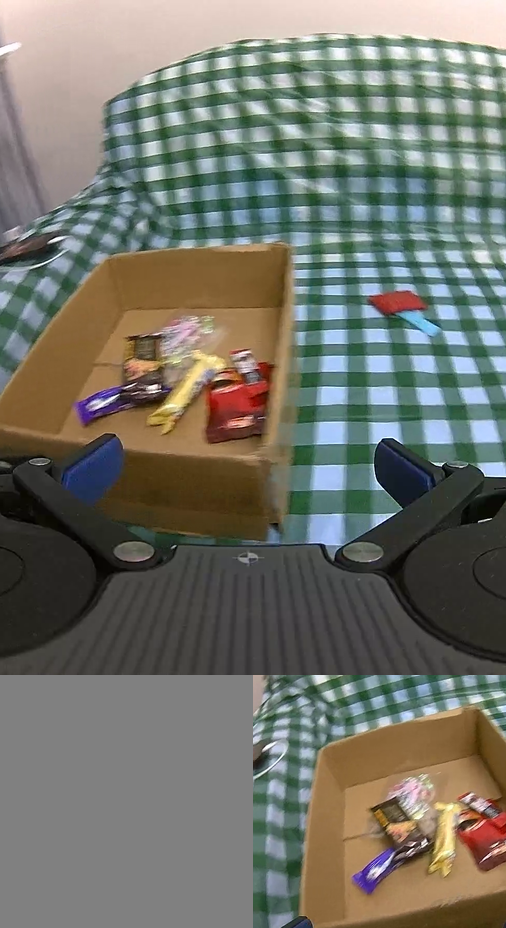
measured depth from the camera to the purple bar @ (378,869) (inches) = 14.5
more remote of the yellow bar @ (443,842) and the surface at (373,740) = surface at (373,740)
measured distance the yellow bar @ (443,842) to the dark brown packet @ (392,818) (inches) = 3.2
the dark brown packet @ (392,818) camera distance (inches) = 16.2
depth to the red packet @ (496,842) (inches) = 14.2
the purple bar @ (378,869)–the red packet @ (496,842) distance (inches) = 6.3
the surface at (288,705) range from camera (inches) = 26.2
